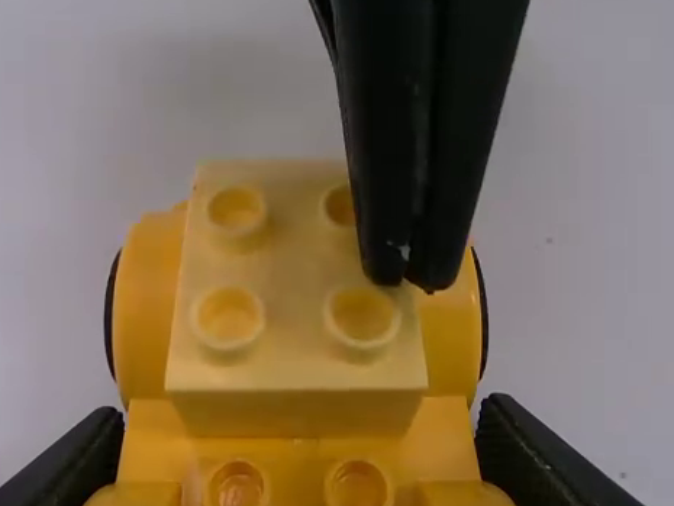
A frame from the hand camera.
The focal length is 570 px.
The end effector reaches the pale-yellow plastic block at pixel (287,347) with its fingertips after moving 0.1cm to the left, 3.0cm up and 1.5cm back.
